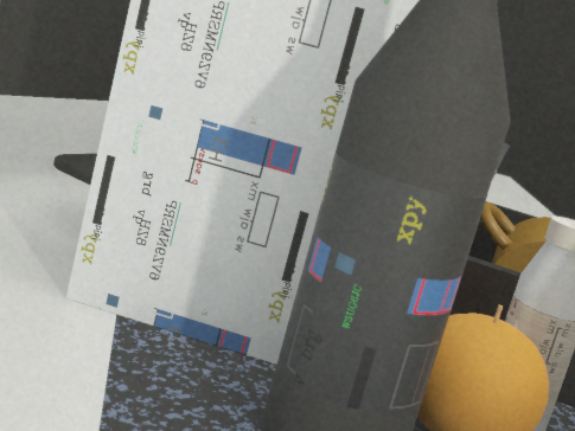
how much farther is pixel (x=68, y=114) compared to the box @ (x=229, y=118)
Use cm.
60.5 cm.

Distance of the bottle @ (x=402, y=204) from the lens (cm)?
37.0 cm.

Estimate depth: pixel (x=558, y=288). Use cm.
48.8 cm.

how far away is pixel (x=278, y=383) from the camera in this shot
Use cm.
42.0 cm.

